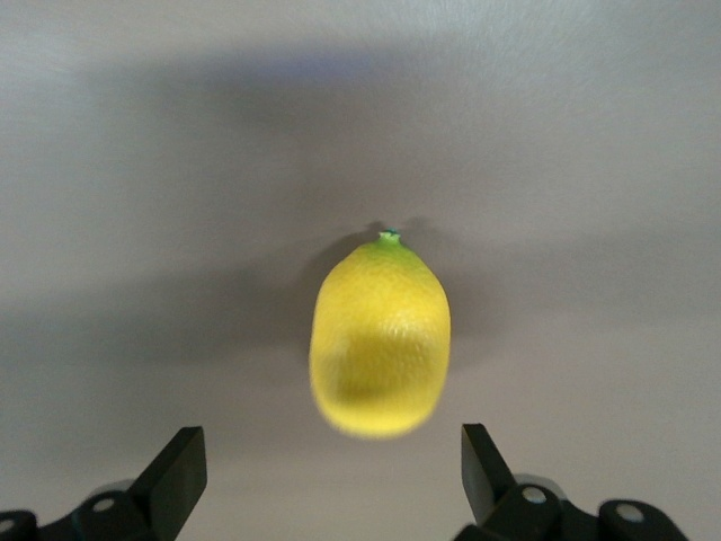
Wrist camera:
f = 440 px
point-to-point distance the spot at pixel (79,272)–the spot at pixel (590,193) (millimeters): 252
point-to-point distance the spot at pixel (61,201)–the lemon at (379,337) (millimeters): 167
point-to-point distance the spot at pixel (334,139)–the spot at pixel (285,302) (millimeters): 87
point-to-point distance the spot at pixel (97,338)–the spot at pixel (489,131) (millimeters): 233
camera-to-lemon at (379,337) distance (millimeters): 164
nearer the camera, the spot at pixel (285,302) or the spot at pixel (590,193): spot at pixel (590,193)
